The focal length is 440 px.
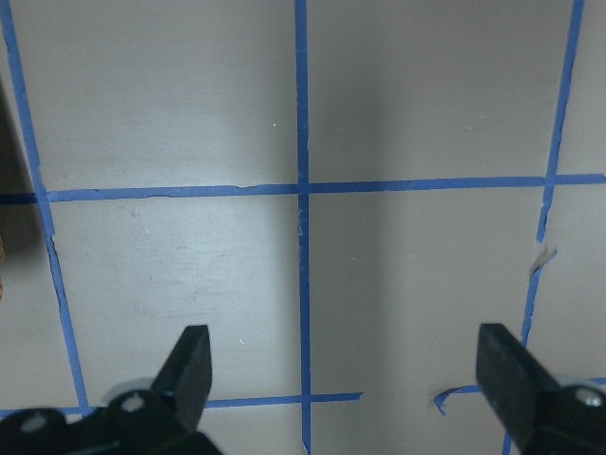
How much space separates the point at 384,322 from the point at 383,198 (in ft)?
0.424

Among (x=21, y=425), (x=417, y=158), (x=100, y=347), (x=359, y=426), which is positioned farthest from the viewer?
(x=359, y=426)

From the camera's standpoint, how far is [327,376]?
0.461 m

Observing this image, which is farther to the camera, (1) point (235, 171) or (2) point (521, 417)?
(1) point (235, 171)

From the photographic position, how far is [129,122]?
0.391m

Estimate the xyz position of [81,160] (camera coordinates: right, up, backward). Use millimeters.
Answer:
(-200, 61, -397)

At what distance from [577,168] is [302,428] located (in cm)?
38.6

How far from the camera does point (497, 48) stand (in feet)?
1.285

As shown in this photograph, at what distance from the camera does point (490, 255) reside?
1.432ft

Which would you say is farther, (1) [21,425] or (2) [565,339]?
(2) [565,339]

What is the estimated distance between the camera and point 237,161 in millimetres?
403

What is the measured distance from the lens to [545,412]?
0.103 m

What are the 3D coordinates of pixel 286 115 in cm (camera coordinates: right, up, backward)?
(-1.5, 10.1, -39.6)

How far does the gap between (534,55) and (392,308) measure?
270 millimetres

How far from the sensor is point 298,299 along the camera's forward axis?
43.8 centimetres

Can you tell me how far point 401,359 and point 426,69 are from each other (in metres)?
0.288

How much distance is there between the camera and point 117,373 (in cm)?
44.9

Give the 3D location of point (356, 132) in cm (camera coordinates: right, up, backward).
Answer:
(4.9, 8.7, -40.2)

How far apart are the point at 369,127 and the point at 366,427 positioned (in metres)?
0.319

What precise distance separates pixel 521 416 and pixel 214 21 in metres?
0.371

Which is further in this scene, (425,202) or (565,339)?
(565,339)

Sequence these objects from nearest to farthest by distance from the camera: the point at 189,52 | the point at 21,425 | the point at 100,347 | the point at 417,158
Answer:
the point at 21,425 < the point at 189,52 < the point at 417,158 < the point at 100,347

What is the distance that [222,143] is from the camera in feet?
1.309
